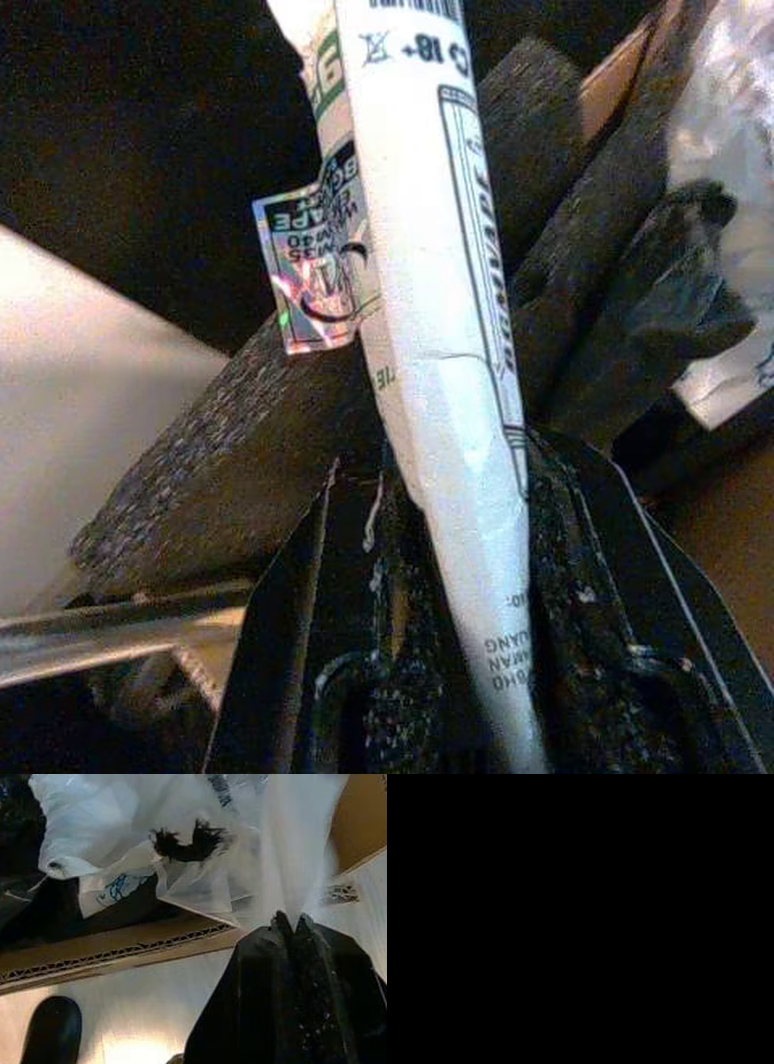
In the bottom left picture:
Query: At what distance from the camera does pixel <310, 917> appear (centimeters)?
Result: approx. 9.3 cm
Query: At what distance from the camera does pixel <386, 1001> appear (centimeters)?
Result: approx. 6.8 cm
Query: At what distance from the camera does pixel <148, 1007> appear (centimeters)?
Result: approx. 64.4 cm
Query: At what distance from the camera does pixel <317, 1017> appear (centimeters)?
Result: approx. 6.8 cm
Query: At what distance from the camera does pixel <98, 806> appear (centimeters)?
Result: approx. 23.8 cm
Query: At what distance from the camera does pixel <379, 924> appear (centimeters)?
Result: approx. 62.6 cm
